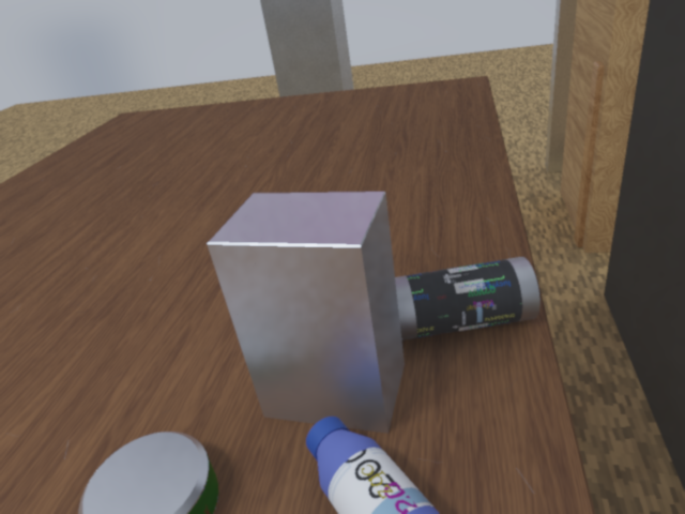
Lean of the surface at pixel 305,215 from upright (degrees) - 90 degrees
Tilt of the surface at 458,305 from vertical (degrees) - 26 degrees
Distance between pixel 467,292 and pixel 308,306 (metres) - 0.16 m
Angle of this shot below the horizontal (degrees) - 31 degrees
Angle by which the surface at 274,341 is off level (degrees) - 90 degrees
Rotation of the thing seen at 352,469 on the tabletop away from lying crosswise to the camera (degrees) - 57 degrees
